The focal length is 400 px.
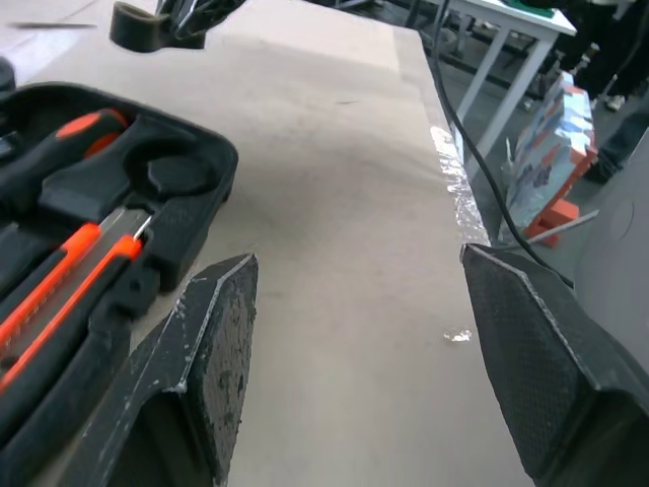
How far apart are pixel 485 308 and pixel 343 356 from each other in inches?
4.08

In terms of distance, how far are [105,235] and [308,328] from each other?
102mm

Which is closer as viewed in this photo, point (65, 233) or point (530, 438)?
point (530, 438)

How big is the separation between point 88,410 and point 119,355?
0.020 meters

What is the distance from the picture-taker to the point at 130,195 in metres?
0.203

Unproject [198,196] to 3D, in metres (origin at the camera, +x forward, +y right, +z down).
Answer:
(0.209, -0.065, -0.026)

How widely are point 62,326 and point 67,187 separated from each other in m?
0.078

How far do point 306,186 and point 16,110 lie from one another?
0.562 ft

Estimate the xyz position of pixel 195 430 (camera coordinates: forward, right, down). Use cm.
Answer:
(6.1, -2.0, 2.8)

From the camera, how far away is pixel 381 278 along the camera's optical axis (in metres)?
0.225

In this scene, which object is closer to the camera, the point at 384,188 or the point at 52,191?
the point at 52,191

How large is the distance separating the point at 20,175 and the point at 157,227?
2.81 inches

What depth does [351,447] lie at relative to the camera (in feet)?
0.507

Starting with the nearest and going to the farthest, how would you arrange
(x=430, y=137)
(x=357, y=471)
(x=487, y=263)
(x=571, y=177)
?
(x=487, y=263), (x=357, y=471), (x=430, y=137), (x=571, y=177)

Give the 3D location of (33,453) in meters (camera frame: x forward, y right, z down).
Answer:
(0.117, -0.086, 0.061)

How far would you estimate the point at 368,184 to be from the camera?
0.289 meters

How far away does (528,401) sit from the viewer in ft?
0.228

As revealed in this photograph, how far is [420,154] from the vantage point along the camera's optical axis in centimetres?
33.9

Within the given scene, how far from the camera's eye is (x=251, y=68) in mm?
372

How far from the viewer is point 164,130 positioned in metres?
0.240

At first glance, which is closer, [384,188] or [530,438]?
[530,438]

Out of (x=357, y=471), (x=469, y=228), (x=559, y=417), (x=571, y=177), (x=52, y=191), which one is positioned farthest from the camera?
(x=571, y=177)

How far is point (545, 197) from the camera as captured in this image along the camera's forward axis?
4.232 feet
